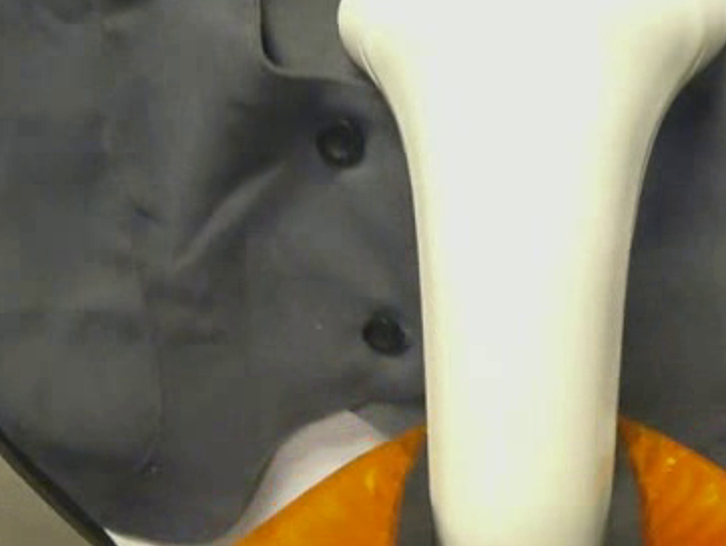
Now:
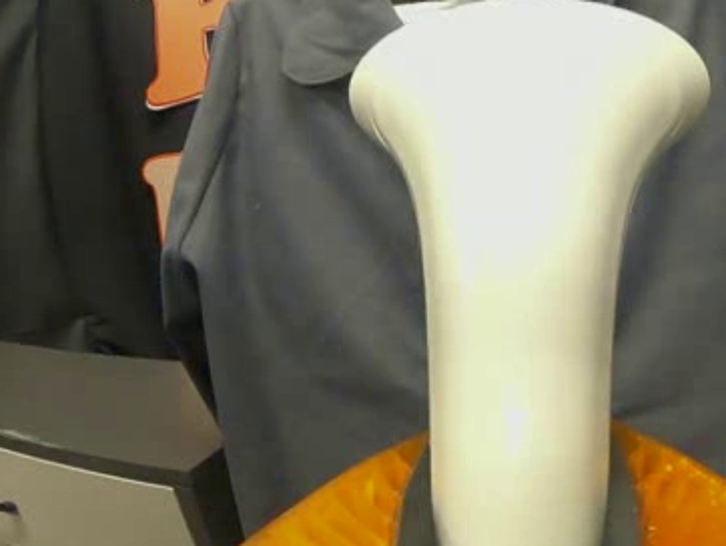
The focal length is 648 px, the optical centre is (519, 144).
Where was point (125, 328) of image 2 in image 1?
out of view
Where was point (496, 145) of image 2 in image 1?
moved
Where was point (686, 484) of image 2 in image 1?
on the gripper
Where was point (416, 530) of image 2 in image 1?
on the gripper
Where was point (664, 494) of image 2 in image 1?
on the gripper
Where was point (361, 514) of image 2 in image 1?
on the gripper
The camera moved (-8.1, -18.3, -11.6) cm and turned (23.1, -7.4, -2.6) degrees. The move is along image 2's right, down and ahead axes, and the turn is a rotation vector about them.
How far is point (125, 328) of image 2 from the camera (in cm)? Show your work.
In image 1: out of view, so can't triangulate
Depth ≈ 107.8 cm
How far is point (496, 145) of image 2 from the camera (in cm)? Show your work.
In image 1: it moved, so can't triangulate
Depth ≈ 12.9 cm
